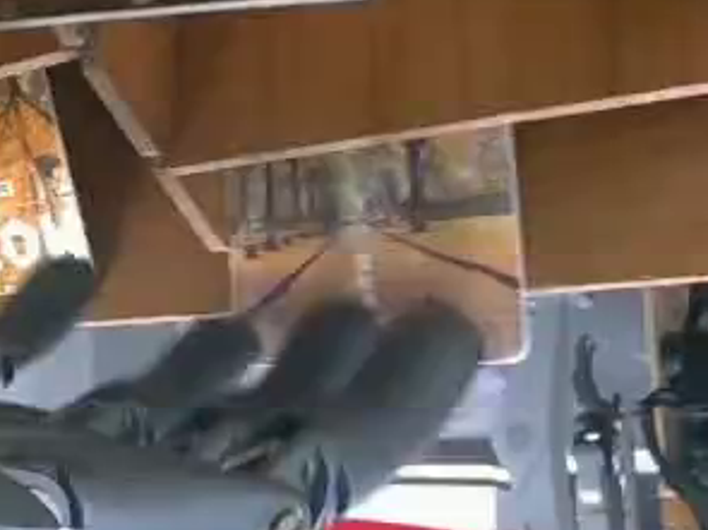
the rack at (555, 34) distance from lens - 16 centimeters
point (56, 149) distance from viewpoint - 20 centimeters
distance from camera to point (447, 236) - 18 centimeters
camera range to point (397, 200) - 18 centimeters
